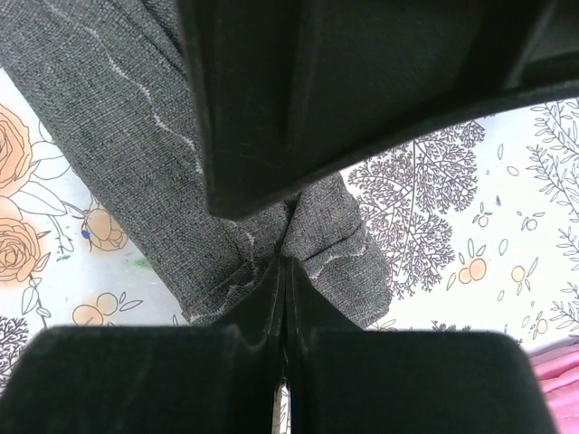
point <166, 182> distance to camera (mm): 150
point <318, 58> distance to camera (mm): 72
point <397, 240> distance to camera (mm): 171
point <144, 89> distance to camera (mm): 146
